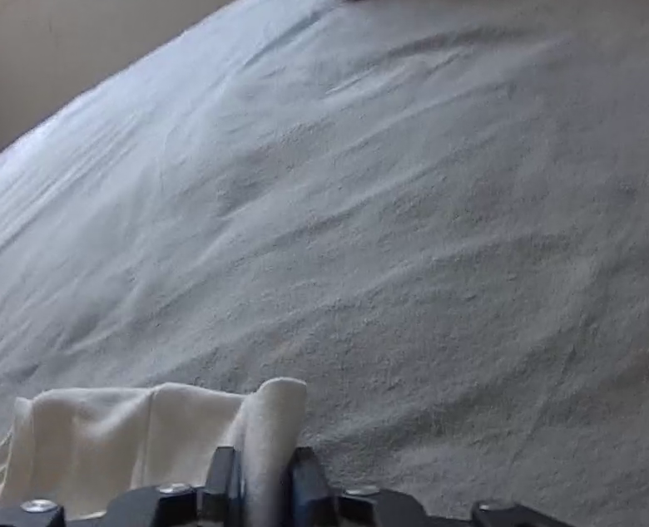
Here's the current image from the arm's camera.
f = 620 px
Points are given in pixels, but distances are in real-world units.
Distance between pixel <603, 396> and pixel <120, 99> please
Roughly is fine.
approximately 0.92 m
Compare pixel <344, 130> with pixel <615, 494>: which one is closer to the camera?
pixel <615, 494>
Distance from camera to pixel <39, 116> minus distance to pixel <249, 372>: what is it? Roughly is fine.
approximately 2.14 m
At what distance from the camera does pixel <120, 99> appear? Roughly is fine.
approximately 0.92 m
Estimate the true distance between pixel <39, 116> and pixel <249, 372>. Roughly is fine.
approximately 2.52 m
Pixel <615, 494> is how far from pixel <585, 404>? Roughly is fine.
approximately 0.03 m
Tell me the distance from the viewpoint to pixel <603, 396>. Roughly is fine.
approximately 0.14 m
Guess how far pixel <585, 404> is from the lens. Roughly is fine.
approximately 0.14 m
